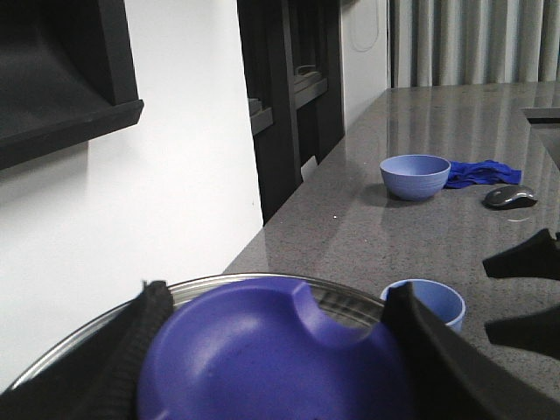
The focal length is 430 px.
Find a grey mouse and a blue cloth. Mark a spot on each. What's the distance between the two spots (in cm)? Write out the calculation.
Grey mouse: pixel (506, 197), depth ~ 84.9 cm
Blue cloth: pixel (488, 171), depth ~ 98.3 cm
Offset across the image ~ 6.5 cm
Depth offset = 98.3 - 84.9 = 13.4 cm
Distance = sqrt(offset across the image**2 + depth offset**2) = sqrt(6.5**2 + 13.4**2) = 14.9 cm
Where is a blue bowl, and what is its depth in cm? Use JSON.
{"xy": [413, 177], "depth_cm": 87.1}
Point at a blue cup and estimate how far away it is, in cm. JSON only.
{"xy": [442, 299], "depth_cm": 46.2}
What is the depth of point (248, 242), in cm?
80.6
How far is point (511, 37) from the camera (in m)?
2.12
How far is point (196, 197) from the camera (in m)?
0.63
